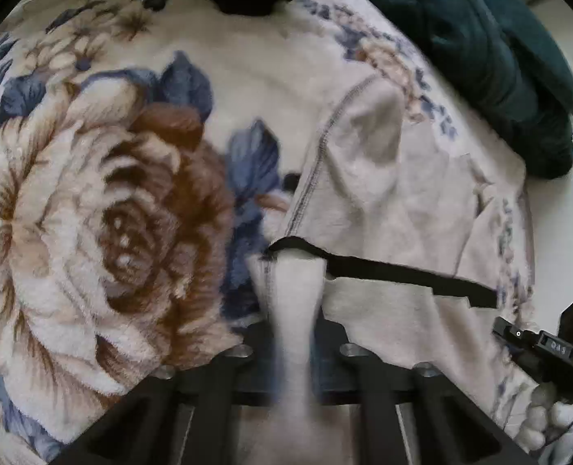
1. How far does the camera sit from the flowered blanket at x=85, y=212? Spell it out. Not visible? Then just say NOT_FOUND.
three inches
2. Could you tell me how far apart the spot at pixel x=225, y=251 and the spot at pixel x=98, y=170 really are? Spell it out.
three inches
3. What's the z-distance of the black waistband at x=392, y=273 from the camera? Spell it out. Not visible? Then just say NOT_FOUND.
six inches
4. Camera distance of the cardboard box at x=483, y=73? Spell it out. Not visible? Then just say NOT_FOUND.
NOT_FOUND
